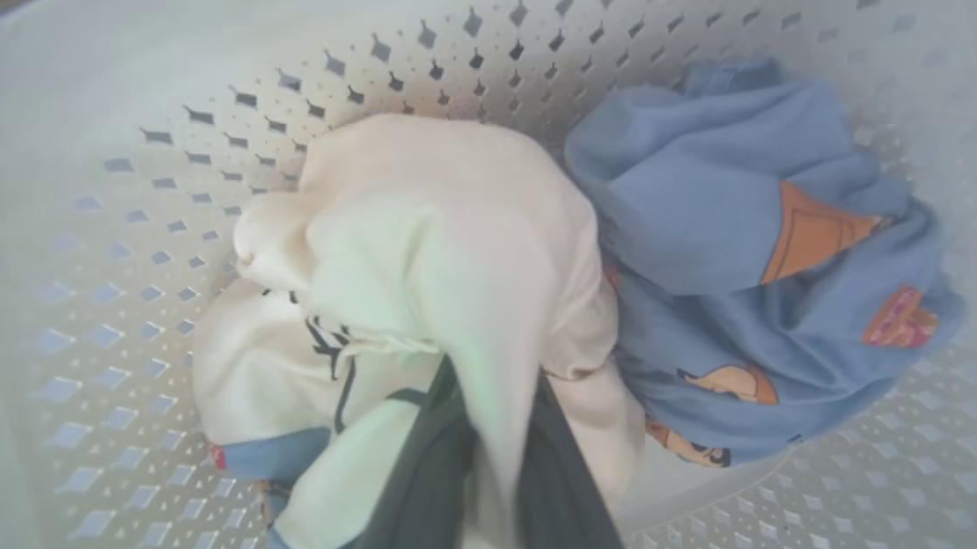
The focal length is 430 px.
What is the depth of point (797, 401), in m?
0.140
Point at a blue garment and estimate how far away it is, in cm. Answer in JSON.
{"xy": [732, 307], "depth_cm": 13.2}
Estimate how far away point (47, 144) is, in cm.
8.9
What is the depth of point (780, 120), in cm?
11.5
